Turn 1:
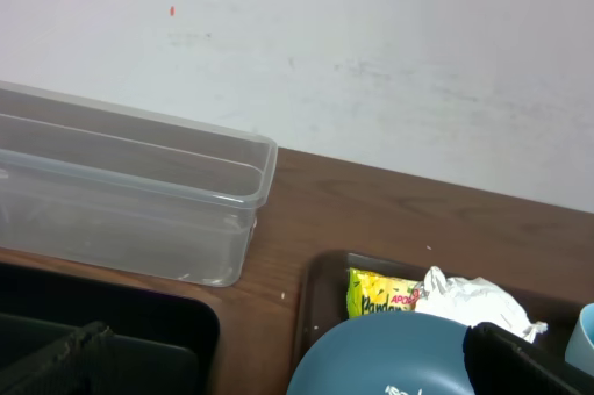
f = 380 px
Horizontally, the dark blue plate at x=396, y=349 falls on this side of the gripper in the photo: right
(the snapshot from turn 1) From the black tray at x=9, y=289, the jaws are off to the right as seen in the photo.
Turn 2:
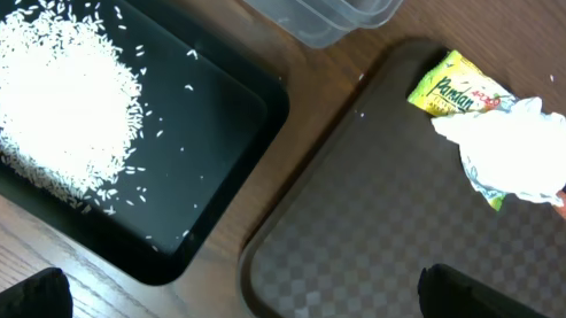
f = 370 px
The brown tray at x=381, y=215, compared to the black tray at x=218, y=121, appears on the right side in the image.
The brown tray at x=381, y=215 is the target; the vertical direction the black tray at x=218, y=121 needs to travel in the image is down.
